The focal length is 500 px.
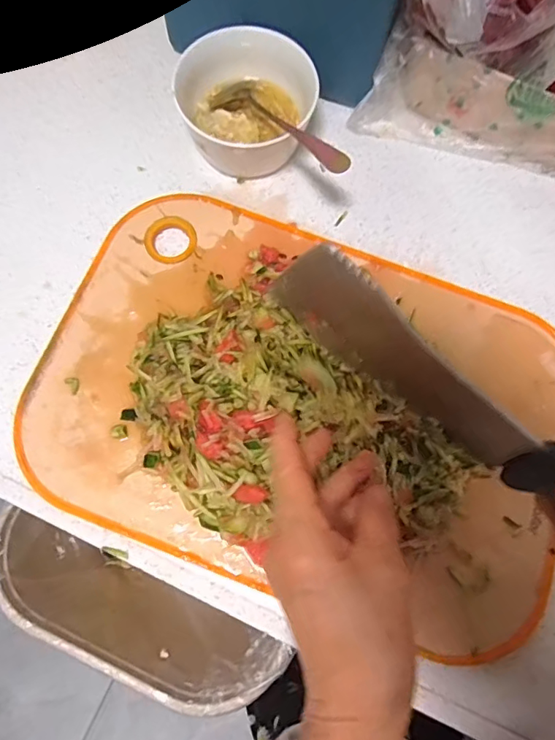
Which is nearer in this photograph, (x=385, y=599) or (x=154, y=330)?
(x=385, y=599)

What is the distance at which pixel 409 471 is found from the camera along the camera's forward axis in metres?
0.36

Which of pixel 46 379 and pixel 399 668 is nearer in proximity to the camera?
pixel 399 668

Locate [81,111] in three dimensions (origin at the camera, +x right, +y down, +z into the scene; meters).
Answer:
(-0.179, -0.236, 0.454)

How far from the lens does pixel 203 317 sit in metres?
0.39

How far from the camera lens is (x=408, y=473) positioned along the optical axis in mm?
356

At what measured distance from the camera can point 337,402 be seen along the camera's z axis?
13.84 inches

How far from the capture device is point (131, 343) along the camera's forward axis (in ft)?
1.28

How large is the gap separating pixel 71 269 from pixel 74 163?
10.2 centimetres

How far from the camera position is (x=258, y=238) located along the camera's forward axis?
0.41 metres

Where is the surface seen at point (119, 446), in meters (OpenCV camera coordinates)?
(-0.117, 0.057, 0.370)

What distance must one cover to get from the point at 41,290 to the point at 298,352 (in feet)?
0.72

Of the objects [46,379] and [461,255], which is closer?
[46,379]

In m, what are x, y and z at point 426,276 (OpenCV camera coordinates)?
(0.123, -0.077, 0.412)

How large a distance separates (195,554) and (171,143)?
347mm

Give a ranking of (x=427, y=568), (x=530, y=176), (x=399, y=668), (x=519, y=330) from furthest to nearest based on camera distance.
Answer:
(x=530, y=176), (x=519, y=330), (x=427, y=568), (x=399, y=668)

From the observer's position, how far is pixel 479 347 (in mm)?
401

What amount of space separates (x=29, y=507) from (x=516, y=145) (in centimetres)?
49.0

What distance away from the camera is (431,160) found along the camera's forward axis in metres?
0.45

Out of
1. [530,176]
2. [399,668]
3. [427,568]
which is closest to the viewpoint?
[399,668]

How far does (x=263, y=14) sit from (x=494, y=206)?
0.26 m

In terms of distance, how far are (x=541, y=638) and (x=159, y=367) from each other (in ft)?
1.10

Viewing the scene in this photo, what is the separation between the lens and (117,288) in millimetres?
400
